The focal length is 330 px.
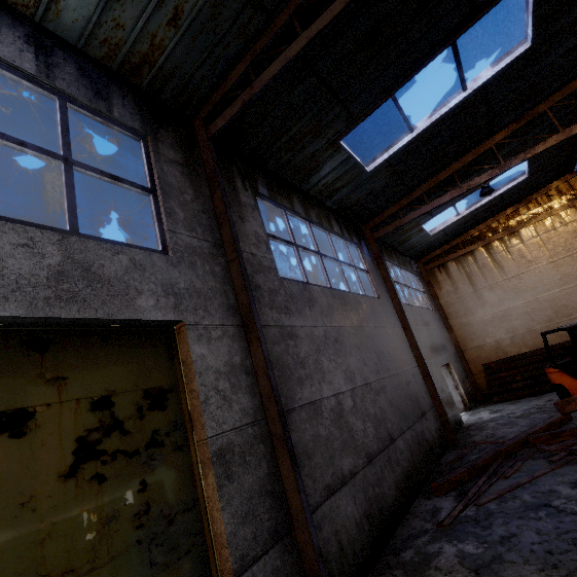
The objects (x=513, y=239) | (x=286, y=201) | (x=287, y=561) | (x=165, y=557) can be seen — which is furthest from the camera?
(x=513, y=239)

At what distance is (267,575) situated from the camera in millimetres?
3538

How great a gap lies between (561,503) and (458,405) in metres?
10.4

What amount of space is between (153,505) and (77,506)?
69 centimetres

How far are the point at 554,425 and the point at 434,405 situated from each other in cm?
299

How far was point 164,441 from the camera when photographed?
3467 mm

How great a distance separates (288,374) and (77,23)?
5.69 m

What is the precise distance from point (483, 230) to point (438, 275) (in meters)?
3.16

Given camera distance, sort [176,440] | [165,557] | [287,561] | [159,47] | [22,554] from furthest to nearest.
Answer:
[159,47] > [287,561] > [176,440] > [165,557] > [22,554]

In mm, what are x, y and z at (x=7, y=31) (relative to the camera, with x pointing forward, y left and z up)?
(3760, 3227, 2954)

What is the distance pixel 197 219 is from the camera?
5.07 meters

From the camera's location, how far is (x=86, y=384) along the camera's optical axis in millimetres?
3110

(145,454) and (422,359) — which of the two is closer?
(145,454)

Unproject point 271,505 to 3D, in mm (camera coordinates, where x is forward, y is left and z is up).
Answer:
(3947, 211, -2607)

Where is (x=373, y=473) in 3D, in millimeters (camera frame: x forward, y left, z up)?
(6062, -1568, -3406)

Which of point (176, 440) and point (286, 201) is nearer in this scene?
point (176, 440)

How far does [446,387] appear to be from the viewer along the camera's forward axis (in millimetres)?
12810

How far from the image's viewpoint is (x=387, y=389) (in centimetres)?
815

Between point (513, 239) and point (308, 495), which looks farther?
point (513, 239)

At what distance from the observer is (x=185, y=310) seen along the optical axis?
415 cm

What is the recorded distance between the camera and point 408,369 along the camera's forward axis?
10065 millimetres

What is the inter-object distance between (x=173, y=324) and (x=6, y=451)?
6.30 feet

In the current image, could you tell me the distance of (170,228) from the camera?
14.8ft
